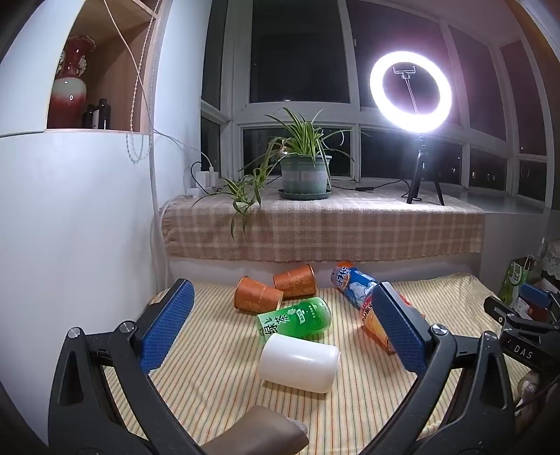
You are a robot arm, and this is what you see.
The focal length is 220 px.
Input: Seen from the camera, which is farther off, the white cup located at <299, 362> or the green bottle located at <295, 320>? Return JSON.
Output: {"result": "green bottle"}
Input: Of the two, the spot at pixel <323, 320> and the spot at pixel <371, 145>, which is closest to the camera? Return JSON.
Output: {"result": "spot at pixel <323, 320>"}
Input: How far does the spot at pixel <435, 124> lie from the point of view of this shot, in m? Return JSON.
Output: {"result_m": 0.455}
